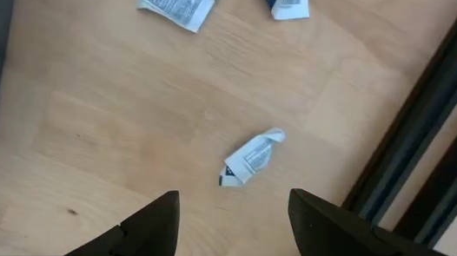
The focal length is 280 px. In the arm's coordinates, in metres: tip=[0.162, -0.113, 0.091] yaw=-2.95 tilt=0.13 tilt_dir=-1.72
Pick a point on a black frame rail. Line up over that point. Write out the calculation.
Black frame rail: pixel (422, 142)
Spot straight below the gripper: (213, 146)
Offset right in the picture ~ 0.149 m
Offset up in the picture ~ 0.005 m
Picture right, in the arm's axes = (cos(yaw), sin(yaw)) = (cos(-2.95), sin(-2.95)) = (-0.982, -0.190)
Picture up, in the arm's axes = (-sin(yaw), cos(yaw)) = (0.190, -0.982)
Move = offset right * picture right + offset up * picture up = 0.149 * (-0.982, -0.190) + 0.005 * (0.190, -0.982) = (-0.145, -0.033) m
New position = tip + move = (0.162, -0.113) + (-0.145, -0.033) = (0.017, -0.146) m
Length of the move = sqrt((-0.145)**2 + (-0.033)**2) = 0.149 m
Lined up already (within 0.02 m)? 0.149 >= 0.02, so no
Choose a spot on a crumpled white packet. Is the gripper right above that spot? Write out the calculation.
Crumpled white packet: pixel (250, 158)
Spot straight below the gripper: (213, 146)
Offset right in the picture ~ 0.027 m
Offset up in the picture ~ -0.009 m
Picture right, in the arm's axes = (cos(yaw), sin(yaw)) = (cos(-2.95), sin(-2.95)) = (-0.982, -0.190)
Picture up, in the arm's axes = (-sin(yaw), cos(yaw)) = (0.190, -0.982)
Move = offset right * picture right + offset up * picture up = 0.027 * (-0.982, -0.190) + (-0.009) * (0.190, -0.982) = (-0.028, 0.004) m
New position = tip + move = (0.162, -0.113) + (-0.028, 0.004) = (0.134, -0.109) m
Length of the move = sqrt((-0.028)**2 + 0.004**2) = 0.028 m
Lined up (within 0.02 m)? 0.028 >= 0.02, so no
